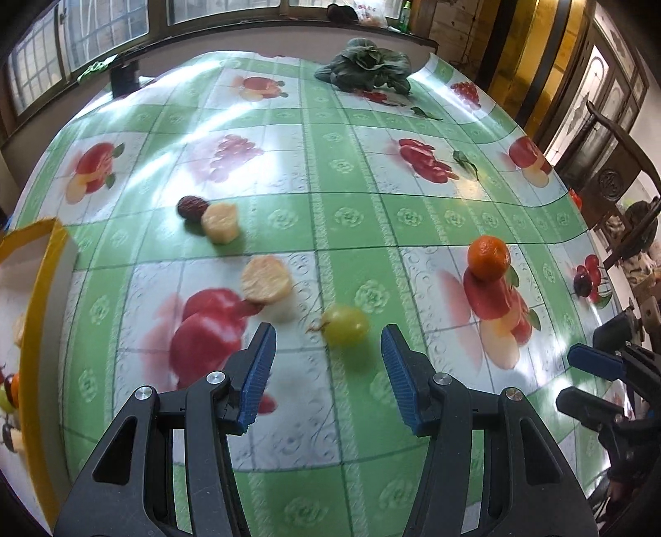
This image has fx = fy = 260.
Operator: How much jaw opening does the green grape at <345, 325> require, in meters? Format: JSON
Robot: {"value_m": 0.026}
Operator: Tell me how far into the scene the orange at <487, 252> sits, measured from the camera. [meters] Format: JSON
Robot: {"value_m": 0.159}
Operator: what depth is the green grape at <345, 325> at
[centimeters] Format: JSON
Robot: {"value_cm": 13.3}
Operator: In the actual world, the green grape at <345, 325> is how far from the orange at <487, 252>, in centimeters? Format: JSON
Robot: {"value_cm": 11.8}
